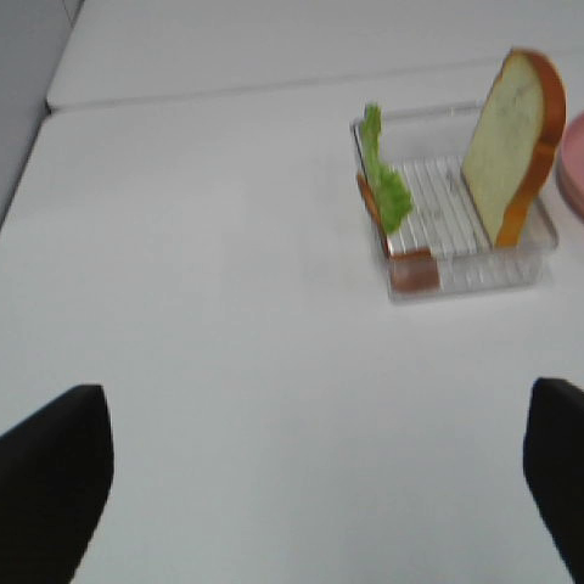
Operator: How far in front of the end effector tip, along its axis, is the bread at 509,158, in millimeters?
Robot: Looks like 377 mm.
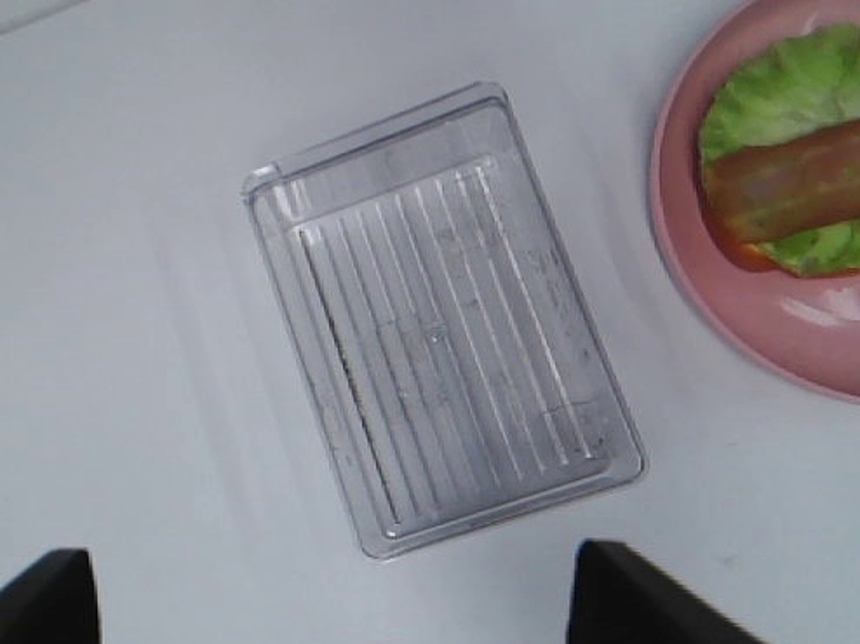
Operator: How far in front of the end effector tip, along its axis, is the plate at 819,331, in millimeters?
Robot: Looks like 283 mm.
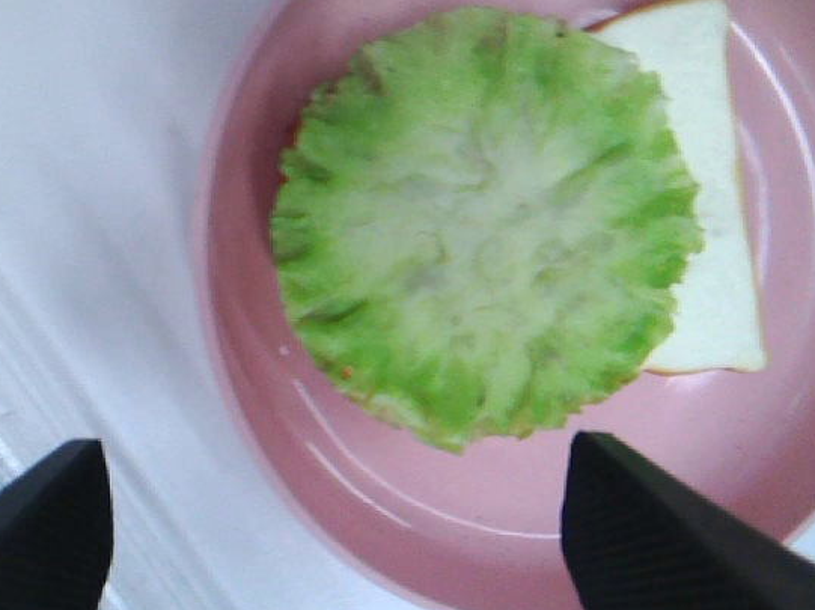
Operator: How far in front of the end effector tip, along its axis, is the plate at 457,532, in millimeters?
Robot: Looks like 87 mm.
